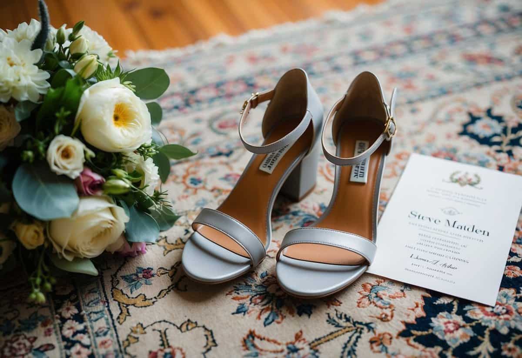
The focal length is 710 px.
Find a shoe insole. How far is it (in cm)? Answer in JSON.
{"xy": [349, 199], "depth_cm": 77.2}
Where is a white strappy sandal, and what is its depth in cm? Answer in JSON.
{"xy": [349, 199], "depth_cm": 77.2}
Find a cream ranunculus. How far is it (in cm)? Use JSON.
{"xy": [88, 229], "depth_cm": 66.4}
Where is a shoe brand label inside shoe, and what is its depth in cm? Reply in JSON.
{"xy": [362, 166], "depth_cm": 78.8}
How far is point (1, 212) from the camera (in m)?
0.654
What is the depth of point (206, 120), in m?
0.963
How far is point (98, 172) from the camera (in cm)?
67.5
